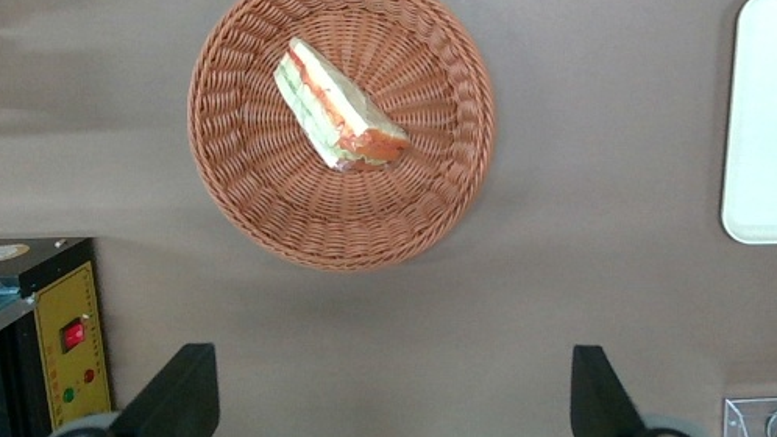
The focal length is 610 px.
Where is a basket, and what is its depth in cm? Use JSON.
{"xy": [239, 124], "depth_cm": 61.6}
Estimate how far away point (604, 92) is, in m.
0.628
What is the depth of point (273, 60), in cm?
60.7
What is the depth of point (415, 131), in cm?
62.0
